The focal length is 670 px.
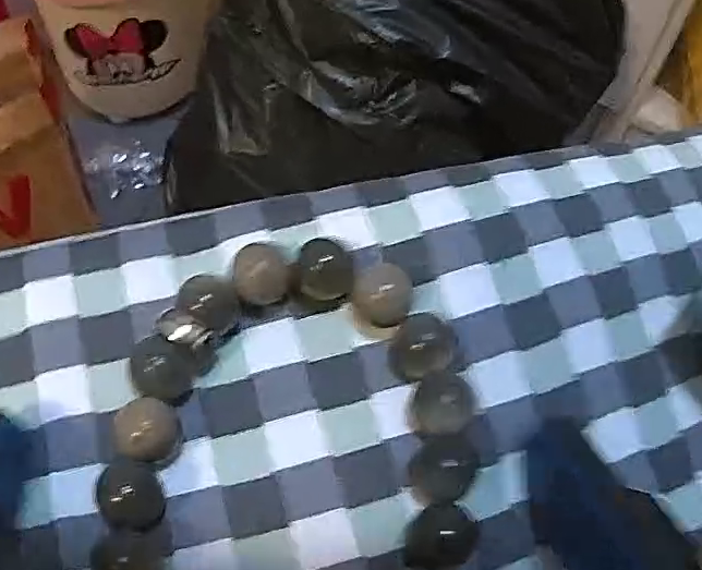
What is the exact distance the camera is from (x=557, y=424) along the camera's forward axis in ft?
0.365

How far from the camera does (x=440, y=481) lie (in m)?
0.111

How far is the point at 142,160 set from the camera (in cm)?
74.7

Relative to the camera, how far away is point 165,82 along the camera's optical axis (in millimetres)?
735

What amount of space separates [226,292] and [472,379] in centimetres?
4.8

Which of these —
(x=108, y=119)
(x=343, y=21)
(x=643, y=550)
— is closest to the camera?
(x=643, y=550)

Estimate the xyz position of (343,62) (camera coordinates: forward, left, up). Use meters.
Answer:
(0.573, 0.004, 0.196)

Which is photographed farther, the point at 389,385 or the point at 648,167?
the point at 648,167

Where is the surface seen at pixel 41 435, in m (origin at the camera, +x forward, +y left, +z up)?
(0.109, 0.054, -0.028)

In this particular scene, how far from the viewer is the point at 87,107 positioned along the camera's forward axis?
30.71 inches

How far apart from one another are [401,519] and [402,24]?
51.1 cm

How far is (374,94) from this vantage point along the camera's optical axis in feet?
1.889

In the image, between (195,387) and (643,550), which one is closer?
(643,550)

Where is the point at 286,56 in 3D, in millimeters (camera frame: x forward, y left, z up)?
(589, 57, 209)

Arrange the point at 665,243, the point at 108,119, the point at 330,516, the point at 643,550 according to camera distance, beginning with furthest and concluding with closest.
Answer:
1. the point at 108,119
2. the point at 665,243
3. the point at 330,516
4. the point at 643,550

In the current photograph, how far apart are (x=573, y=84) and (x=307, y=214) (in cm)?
51.7

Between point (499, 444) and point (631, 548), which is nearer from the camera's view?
point (631, 548)

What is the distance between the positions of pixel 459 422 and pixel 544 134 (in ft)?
1.762

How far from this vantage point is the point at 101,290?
12.4cm

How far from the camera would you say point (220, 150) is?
629mm

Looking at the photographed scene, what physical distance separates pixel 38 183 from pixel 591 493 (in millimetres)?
552

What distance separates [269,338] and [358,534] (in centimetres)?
4.0

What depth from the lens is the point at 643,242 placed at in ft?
0.457
